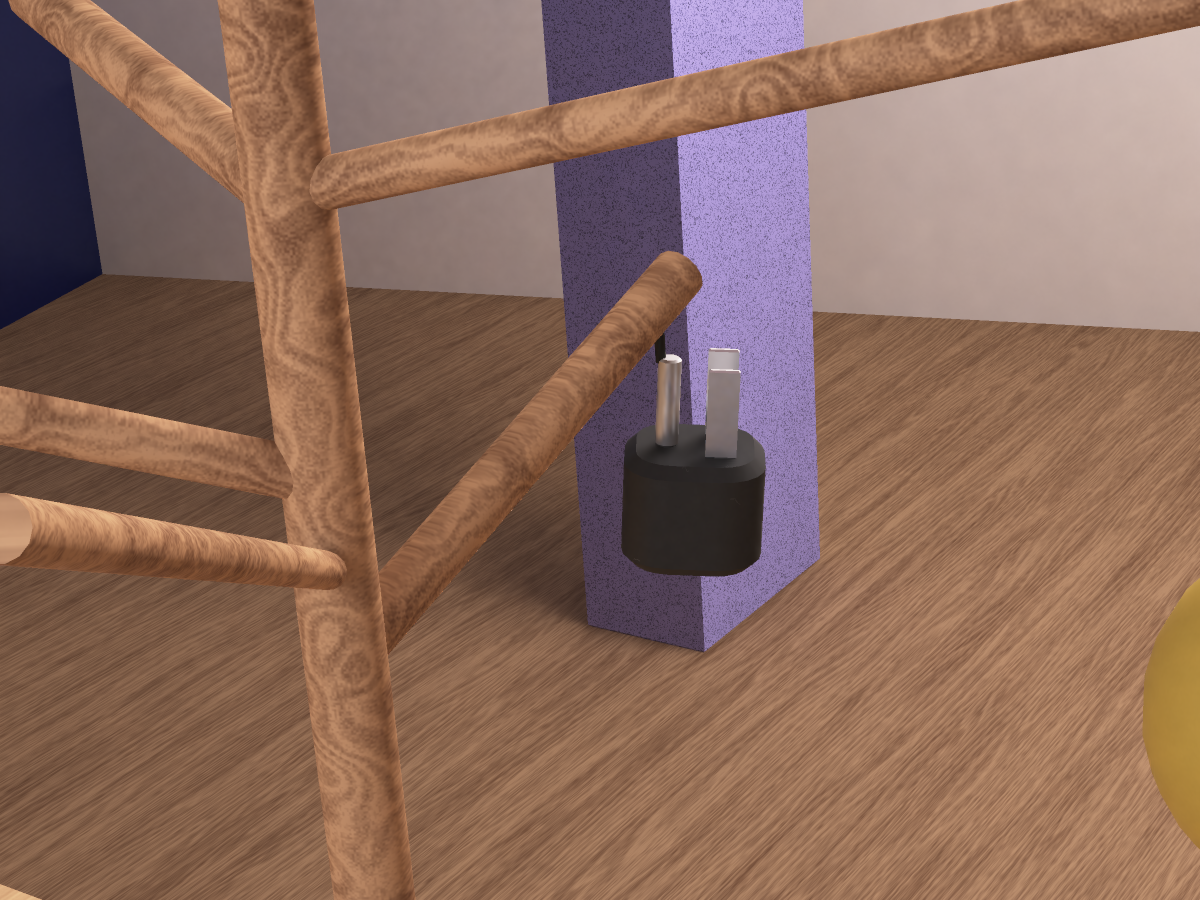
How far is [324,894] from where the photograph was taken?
2204 millimetres

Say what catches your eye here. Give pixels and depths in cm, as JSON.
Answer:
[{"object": "plug", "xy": [694, 481], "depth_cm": 43.6}]

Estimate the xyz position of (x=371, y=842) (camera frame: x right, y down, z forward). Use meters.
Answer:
(-0.040, 0.069, 0.386)

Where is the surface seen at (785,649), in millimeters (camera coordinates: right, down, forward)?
(224, 241, 2638)

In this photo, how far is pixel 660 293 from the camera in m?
0.43

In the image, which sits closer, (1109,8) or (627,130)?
(1109,8)

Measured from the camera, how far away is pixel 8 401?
1.132 ft

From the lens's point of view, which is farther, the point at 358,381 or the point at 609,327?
the point at 358,381

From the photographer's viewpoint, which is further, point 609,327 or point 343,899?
point 609,327

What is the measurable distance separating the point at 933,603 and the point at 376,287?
170.7 cm

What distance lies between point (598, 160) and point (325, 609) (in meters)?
2.13

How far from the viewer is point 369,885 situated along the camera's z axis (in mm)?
389

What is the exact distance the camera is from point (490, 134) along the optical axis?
1.084 feet

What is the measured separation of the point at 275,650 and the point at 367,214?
1516 millimetres

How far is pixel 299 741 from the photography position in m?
2.50

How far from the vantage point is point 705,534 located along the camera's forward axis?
17.31 inches

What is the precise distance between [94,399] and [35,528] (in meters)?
3.54

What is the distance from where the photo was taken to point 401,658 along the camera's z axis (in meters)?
2.68
